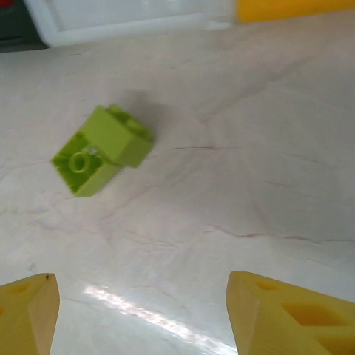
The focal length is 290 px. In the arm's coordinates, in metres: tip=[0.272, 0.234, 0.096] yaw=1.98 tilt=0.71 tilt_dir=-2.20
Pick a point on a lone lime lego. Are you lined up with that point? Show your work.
Lone lime lego: at (99, 150)
Spot straight below the gripper: (198, 256)
Offset right in the picture ≈ -0.049 m
Offset up in the picture ≈ 0.062 m
Picture right, in the arm's axes = (cos(yaw), sin(yaw)) = (cos(1.98), sin(1.98)) = (-0.398, 0.917)
Picture up, in the arm's axes = (-sin(yaw), cos(yaw)) = (-0.917, -0.398)
Move = offset right · picture right + offset up · picture up = -0.049 · (-0.398, 0.917) + 0.062 · (-0.917, -0.398) = (-0.037, -0.070) m
New position = tip + move = (0.272, 0.234) + (-0.037, -0.070) = (0.235, 0.164) m
Distance to move = √((-0.037)² + (-0.070)²) = 0.079 m
Lined up (within 0.02 m)? 0.079 ≥ 0.02, so no
